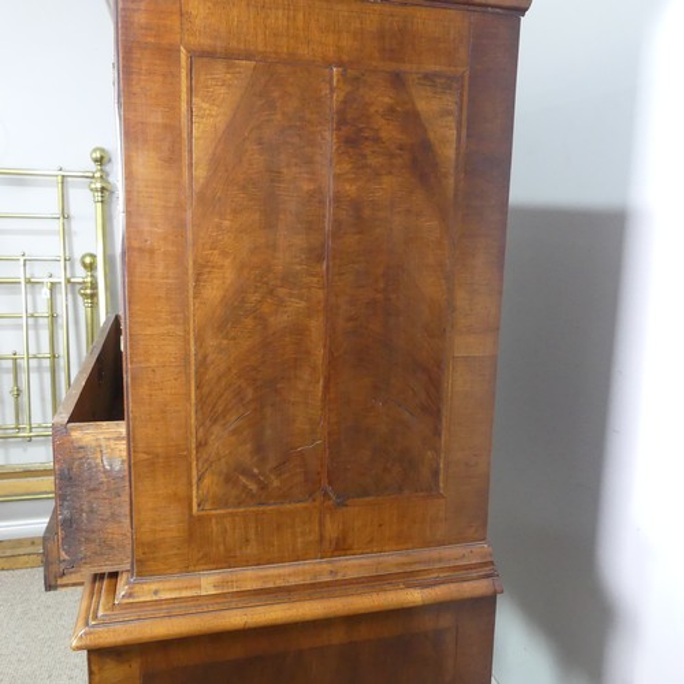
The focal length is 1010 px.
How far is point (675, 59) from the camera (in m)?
1.76
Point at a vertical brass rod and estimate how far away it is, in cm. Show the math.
Location: (63, 275)
Edges: (60, 177), (66, 390)
Apparent span = sqrt((66 - 60)^2 + (390 - 177)^2) = 213 px
Real span: about 71.1 cm
Depth = focal length * real span / apparent span = 1010 * 71.1 / 213 = 337.1 cm
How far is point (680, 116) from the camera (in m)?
1.74
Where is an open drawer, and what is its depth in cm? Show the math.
Location: (90, 469)
Edges: (80, 582), (110, 316)
Apparent span = sqrt((110 - 80)^2 + (582 - 316)^2) = 268 px
Real span: about 41.1 cm
Depth = focal length * real span / apparent span = 1010 * 41.1 / 268 = 154.9 cm
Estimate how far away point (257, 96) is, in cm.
148.1
